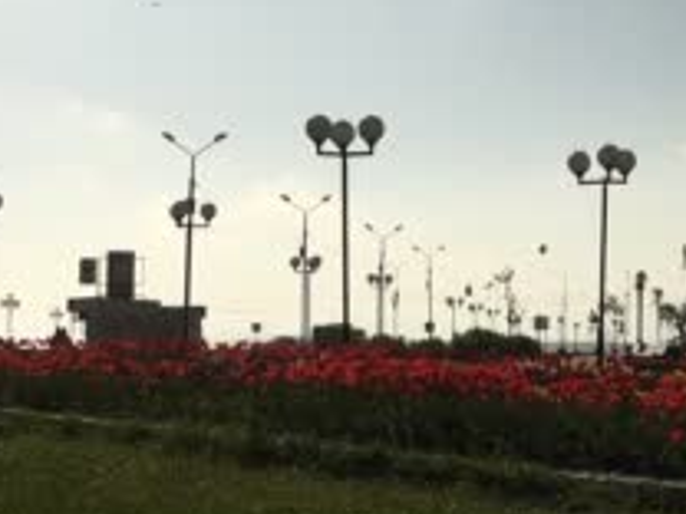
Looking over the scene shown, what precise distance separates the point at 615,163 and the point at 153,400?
15.5m

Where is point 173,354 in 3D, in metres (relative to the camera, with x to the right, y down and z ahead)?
(-2.16, 1.26, 19.18)

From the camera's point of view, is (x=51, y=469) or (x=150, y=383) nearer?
(x=51, y=469)

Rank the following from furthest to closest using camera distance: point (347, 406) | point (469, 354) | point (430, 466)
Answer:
1. point (469, 354)
2. point (347, 406)
3. point (430, 466)

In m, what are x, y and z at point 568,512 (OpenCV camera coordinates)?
(1.45, 1.64, 9.29)

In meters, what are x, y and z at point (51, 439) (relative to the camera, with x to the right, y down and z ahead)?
(-2.78, 1.77, 14.45)

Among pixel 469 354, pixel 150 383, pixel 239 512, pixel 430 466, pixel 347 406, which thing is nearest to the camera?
pixel 239 512

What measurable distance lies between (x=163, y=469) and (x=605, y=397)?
142 inches

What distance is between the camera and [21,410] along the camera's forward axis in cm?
1686

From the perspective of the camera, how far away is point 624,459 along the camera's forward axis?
409 inches

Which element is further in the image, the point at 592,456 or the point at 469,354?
the point at 469,354

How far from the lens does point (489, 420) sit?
38.5 ft

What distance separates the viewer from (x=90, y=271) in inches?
2270

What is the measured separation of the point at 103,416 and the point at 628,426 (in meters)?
6.95

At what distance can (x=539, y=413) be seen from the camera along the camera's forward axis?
11.3m

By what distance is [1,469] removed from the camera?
11.9m

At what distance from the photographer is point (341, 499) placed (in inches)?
391

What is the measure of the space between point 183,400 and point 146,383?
3.28 feet

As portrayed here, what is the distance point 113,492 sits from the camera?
10.3 meters

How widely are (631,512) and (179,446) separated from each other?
5376 millimetres

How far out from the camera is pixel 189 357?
18.0m

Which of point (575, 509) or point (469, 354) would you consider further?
point (469, 354)

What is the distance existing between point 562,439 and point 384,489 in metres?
1.43
